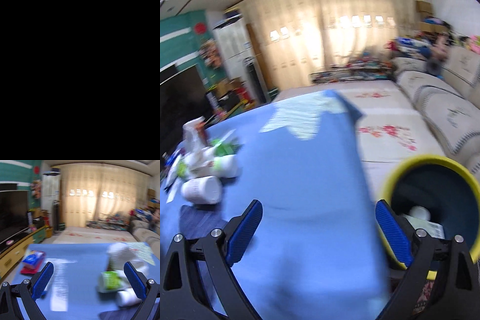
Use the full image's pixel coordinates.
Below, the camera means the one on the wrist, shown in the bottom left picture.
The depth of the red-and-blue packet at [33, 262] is 26 centimetres.
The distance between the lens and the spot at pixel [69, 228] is 245 centimetres.
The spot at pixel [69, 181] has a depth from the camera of 235 centimetres.
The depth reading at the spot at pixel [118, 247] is 20 centimetres.
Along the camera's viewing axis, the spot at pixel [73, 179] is 231 centimetres out.
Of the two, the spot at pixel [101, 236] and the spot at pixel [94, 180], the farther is the spot at pixel [94, 180].
